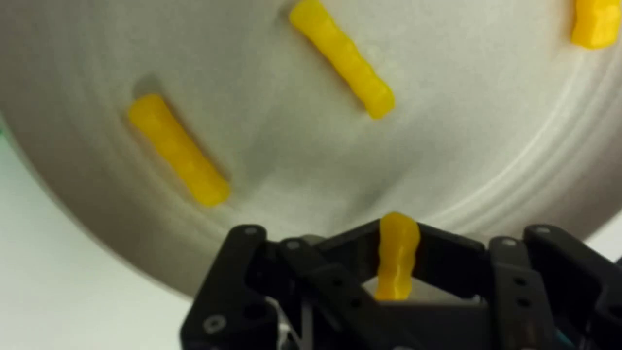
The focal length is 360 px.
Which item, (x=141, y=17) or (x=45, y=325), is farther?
(x=45, y=325)

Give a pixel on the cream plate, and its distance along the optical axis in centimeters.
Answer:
(271, 165), 15.9 centimeters

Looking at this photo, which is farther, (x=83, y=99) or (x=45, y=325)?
(x=45, y=325)

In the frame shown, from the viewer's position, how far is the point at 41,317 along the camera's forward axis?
0.198 meters

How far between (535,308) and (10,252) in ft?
0.722

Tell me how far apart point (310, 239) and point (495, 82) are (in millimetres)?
100

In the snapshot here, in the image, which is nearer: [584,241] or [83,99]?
[83,99]

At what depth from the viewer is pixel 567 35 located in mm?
141

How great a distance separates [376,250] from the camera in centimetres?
12.0

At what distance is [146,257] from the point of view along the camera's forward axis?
146 millimetres

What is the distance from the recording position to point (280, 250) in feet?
0.388

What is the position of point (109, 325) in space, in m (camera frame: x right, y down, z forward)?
(-0.117, 0.086, 0.206)

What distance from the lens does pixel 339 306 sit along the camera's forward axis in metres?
0.086

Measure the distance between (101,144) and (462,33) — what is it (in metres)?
0.147

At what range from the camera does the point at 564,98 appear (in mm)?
154

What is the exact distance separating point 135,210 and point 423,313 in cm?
11.8

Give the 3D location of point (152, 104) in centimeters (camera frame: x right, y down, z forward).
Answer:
(-6.0, -2.7, 13.4)

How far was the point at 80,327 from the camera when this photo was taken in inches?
8.04
